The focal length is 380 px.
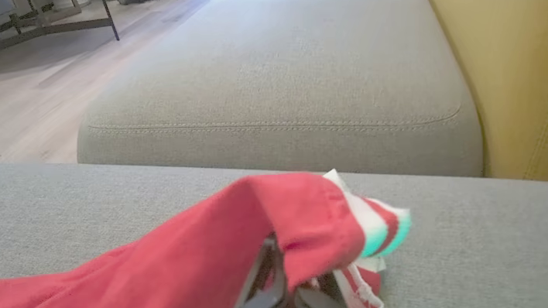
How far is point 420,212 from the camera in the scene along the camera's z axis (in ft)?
0.83

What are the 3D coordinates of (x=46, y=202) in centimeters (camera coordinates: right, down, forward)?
(-19.0, 4.1, 31.9)

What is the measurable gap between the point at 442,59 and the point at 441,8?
319mm

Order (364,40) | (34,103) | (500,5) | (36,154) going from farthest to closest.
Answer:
(34,103)
(36,154)
(364,40)
(500,5)

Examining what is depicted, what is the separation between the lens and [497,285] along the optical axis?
190mm

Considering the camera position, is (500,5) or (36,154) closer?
(500,5)

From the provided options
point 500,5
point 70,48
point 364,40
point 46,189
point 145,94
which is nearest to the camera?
point 46,189

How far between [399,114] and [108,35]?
2277 millimetres

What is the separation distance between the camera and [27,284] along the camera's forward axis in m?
0.19

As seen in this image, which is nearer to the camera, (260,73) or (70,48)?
(260,73)

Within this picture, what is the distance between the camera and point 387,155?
45.3 cm

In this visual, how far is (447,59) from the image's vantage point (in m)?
0.57

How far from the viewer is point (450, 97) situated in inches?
18.86

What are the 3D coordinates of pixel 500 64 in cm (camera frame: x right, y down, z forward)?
(26.2, -10.3, 44.7)

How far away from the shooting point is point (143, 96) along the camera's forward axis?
0.56 m

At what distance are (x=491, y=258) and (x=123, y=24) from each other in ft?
8.86

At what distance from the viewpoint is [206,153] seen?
1.637 ft

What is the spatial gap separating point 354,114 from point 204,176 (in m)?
0.22

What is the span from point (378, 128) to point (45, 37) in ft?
8.82

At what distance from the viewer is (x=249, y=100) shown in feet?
1.67

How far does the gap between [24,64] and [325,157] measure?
217.1 cm

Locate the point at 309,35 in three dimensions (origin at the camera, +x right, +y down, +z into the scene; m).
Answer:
(0.059, -0.187, 0.645)
